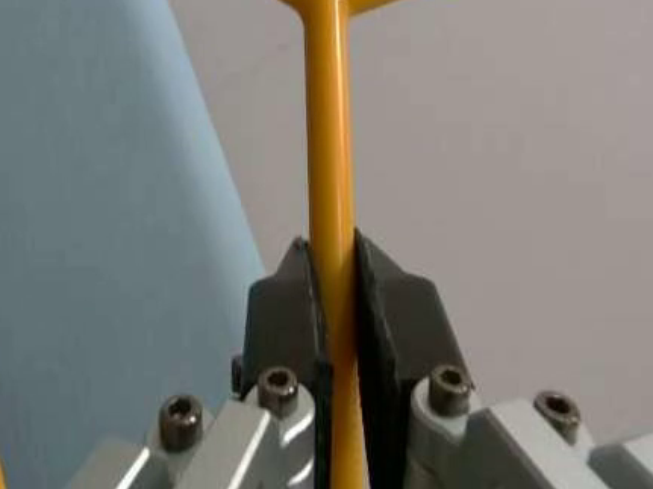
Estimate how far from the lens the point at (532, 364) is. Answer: 67.3 cm.
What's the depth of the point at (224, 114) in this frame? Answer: 64.4 cm.
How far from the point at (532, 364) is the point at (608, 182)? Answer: 20.1 cm.
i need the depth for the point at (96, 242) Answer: 48.4 cm.
